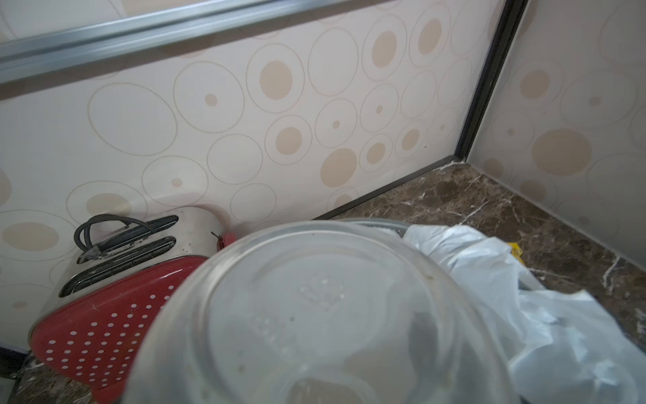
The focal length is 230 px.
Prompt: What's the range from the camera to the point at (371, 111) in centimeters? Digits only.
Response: 51.6

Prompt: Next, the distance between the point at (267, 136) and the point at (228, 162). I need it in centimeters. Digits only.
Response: 8.9

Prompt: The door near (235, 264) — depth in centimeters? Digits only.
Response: Not visible.

